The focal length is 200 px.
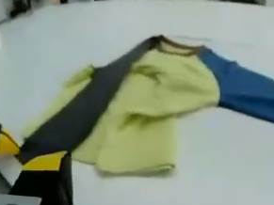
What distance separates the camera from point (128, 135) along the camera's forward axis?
0.298 meters

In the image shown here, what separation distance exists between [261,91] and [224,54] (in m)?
0.176

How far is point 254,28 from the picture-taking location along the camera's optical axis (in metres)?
0.577

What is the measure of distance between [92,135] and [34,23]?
115.8cm

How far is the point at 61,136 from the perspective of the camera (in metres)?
0.312

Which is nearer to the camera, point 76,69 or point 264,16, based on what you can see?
point 76,69

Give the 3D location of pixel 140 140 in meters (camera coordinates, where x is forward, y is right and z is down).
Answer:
(0.285, 0.004, 0.055)

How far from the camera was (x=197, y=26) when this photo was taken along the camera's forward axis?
2.107 ft

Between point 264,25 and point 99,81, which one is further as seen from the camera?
point 264,25

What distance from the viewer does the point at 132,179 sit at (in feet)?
0.789

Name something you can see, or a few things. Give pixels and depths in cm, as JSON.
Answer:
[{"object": "grey sleeve", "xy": [86, 110], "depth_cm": 35.3}]

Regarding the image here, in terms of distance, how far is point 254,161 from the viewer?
0.219 metres

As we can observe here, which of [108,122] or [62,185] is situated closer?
[62,185]

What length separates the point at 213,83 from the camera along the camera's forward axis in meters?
0.361

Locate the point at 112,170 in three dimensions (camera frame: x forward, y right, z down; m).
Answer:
(0.251, -0.035, 0.089)

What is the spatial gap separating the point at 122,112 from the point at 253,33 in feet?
1.675

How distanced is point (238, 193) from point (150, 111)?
0.618 ft

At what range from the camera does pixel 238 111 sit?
0.297 m
